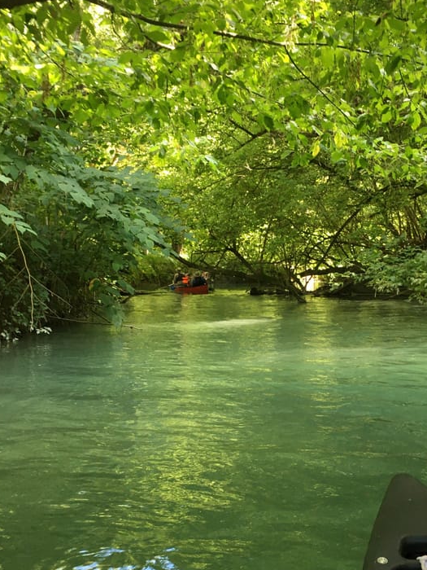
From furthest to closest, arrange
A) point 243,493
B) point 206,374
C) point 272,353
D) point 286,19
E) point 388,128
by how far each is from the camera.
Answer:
point 388,128 → point 272,353 → point 206,374 → point 286,19 → point 243,493

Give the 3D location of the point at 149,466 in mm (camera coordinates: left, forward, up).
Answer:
(501, 5004, -1417)

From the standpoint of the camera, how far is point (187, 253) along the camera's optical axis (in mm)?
26368

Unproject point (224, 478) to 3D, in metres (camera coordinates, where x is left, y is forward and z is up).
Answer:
(-0.08, 4.66, -1.42)

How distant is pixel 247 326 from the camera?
14280 millimetres

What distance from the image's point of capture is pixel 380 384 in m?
7.67

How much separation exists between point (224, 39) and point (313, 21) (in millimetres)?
871

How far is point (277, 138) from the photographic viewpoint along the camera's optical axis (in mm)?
16176

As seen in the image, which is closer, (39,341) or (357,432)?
(357,432)

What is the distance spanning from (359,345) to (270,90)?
5868mm

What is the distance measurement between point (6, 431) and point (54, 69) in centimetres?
328

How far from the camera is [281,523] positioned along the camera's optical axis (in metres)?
3.85

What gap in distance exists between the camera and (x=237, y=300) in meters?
22.8

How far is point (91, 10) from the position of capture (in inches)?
380

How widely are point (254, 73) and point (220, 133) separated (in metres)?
11.0

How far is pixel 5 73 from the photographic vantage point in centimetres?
718

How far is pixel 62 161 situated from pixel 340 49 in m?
5.59

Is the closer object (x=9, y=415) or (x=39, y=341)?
(x=9, y=415)

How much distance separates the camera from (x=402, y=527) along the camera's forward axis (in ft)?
8.73

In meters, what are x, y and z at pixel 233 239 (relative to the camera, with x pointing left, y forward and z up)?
(-0.65, 20.24, 1.41)

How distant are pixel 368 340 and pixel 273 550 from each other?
27.3ft

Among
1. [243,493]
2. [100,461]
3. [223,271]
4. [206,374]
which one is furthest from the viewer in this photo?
[223,271]

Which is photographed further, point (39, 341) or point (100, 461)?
point (39, 341)
